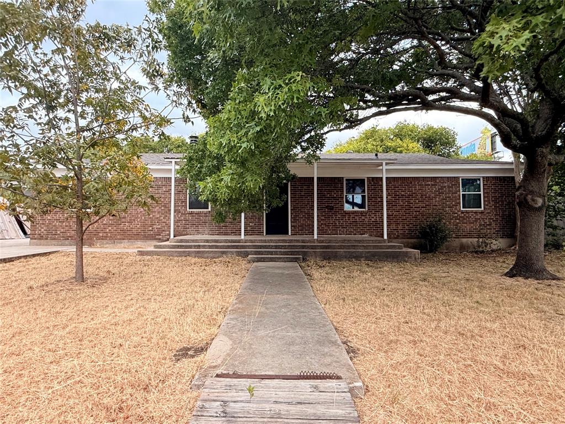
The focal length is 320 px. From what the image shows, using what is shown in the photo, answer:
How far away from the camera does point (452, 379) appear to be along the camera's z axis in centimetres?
242

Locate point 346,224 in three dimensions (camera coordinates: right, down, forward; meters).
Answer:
(2.29, 0.44, 11.53)

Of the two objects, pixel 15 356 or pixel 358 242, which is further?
pixel 358 242

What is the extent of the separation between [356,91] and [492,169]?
771 centimetres

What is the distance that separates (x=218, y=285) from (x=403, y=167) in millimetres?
8188

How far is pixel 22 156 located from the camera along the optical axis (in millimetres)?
4738

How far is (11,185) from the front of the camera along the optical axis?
4.65m

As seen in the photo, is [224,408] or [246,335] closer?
[224,408]

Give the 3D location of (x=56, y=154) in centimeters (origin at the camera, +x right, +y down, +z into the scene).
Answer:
(-346, -87, 493)

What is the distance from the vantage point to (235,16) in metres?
3.86

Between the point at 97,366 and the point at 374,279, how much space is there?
5034mm

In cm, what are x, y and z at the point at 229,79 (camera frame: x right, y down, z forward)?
(-96, -241, 590)

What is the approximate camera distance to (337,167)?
10789 millimetres

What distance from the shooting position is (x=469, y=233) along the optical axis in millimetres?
11383

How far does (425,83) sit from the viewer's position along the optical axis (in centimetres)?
848

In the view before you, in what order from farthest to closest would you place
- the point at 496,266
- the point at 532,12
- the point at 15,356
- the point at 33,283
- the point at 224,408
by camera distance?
the point at 496,266 → the point at 33,283 → the point at 532,12 → the point at 15,356 → the point at 224,408

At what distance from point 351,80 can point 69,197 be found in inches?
219

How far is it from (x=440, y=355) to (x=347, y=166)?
27.3ft

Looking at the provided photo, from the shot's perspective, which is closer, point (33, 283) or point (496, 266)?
point (33, 283)

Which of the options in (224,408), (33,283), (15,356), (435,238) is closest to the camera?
(224,408)

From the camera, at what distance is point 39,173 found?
4.68 meters

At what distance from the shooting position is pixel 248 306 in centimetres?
427

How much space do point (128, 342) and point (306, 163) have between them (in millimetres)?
8186
